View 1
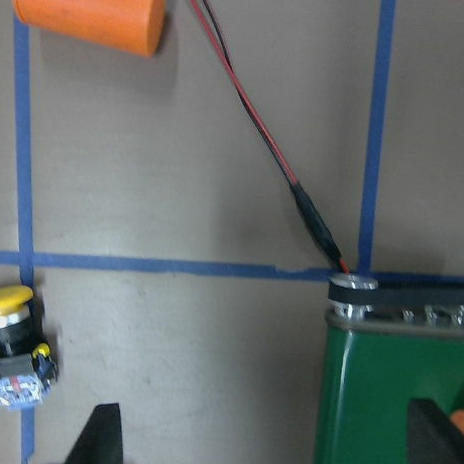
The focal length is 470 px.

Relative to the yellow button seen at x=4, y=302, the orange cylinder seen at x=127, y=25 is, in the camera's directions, 87 millimetres to the right, 164 millimetres up and 35 millimetres back.
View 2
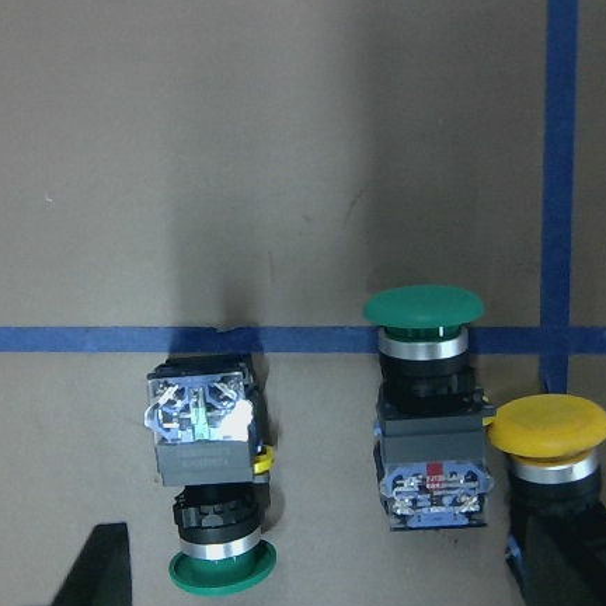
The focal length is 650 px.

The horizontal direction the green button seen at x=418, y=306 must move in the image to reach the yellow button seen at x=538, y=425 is right.
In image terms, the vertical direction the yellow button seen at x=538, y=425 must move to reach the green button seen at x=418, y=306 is up.
